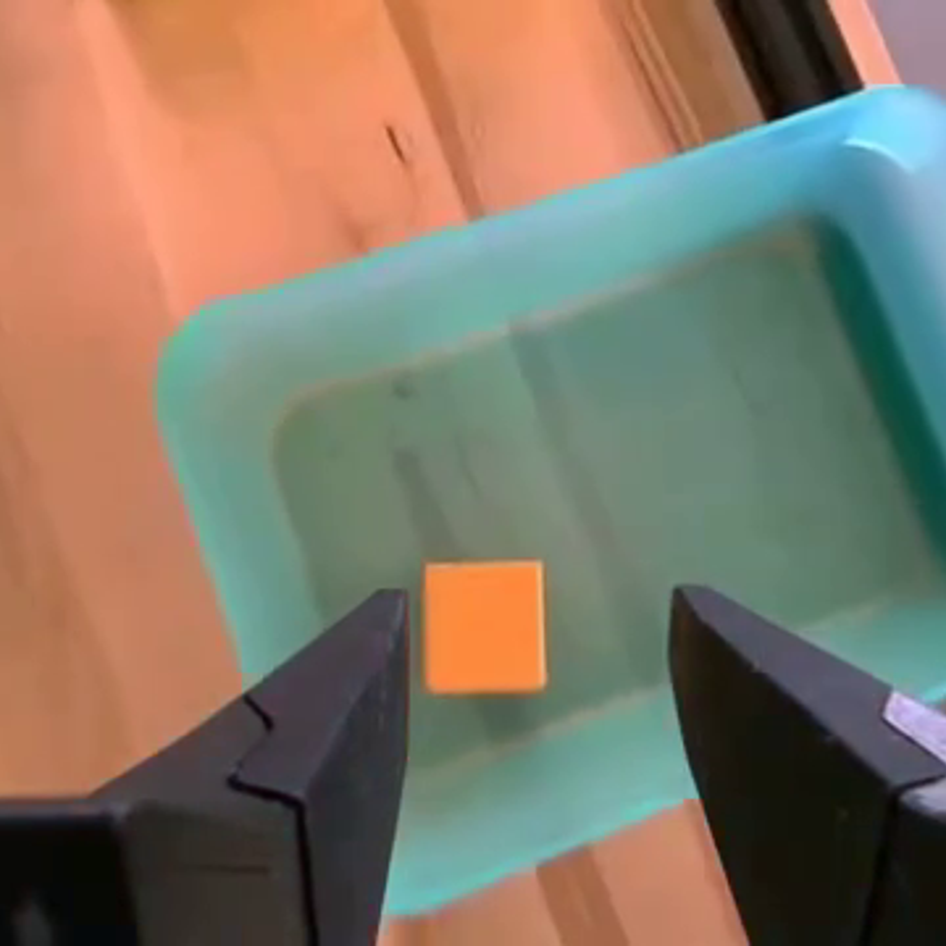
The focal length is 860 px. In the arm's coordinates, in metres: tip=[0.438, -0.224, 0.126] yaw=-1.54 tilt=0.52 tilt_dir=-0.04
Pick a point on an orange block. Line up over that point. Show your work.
Orange block: at (484, 595)
Going straight down, the gripper lands at: (499, 619)
Offset right in the image: about -0.003 m
Offset up in the image: about 0.006 m
Image right, in the arm's axes = (cos(yaw), sin(yaw)) = (cos(-1.54), sin(-1.54)) = (0.031, -1.000)
Image up, in the arm's axes = (-sin(yaw), cos(yaw)) = (1.000, 0.031)
Move = offset right * image right + offset up * image up = -0.003 * (0.031, -1.000) + 0.006 * (1.000, 0.031) = (0.006, 0.003) m
New position = tip + move = (0.438, -0.224) + (0.006, 0.003) = (0.444, -0.221) m
Distance to move = sqrt(0.006^2 + 0.003^2) = 0.007 m
Lined up to begin with (within 0.02 m)? 0.007 < 0.02, so yes
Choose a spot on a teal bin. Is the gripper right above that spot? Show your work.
Teal bin: at (705, 377)
Going straight down, the gripper lands at: (499, 619)
Offset right in the image: about 0.063 m
Offset up in the image: about 0.069 m
Image right, in the arm's axes = (cos(yaw), sin(yaw)) = (cos(-1.54), sin(-1.54)) = (0.031, -1.000)
Image up, in the arm's axes = (-sin(yaw), cos(yaw)) = (1.000, 0.031)
Move = offset right * image right + offset up * image up = 0.063 * (0.031, -1.000) + 0.069 * (1.000, 0.031) = (0.071, -0.061) m
New position = tip + move = (0.438, -0.224) + (0.071, -0.061) = (0.509, -0.285) m
Distance to move = sqrt(0.071^2 + (-0.061)^2) = 0.094 m
Lined up (within 0.02 m)? 0.094 >= 0.02, so no
